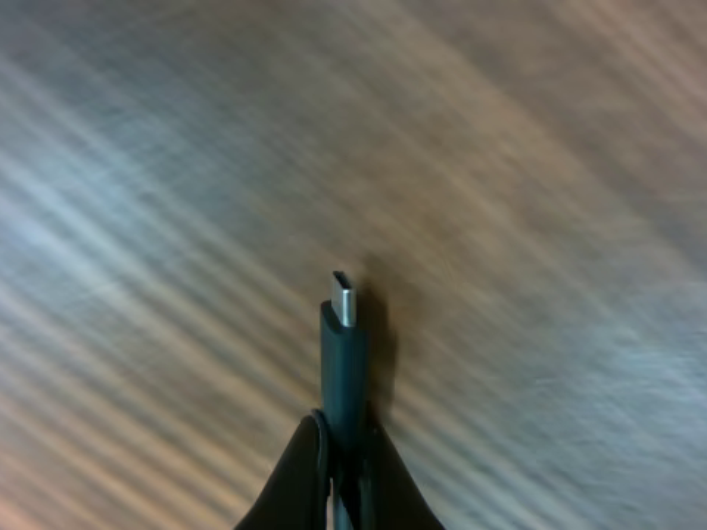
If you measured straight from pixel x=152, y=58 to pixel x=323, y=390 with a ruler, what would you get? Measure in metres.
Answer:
~0.067 metres.
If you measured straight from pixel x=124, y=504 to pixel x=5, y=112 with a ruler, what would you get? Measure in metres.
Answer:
~0.090 metres.
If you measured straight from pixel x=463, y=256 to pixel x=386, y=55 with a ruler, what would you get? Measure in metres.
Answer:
~0.036 metres.
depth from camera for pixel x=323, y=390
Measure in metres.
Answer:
~0.092 metres.
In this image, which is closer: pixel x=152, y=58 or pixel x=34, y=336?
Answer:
Pixel x=152, y=58.
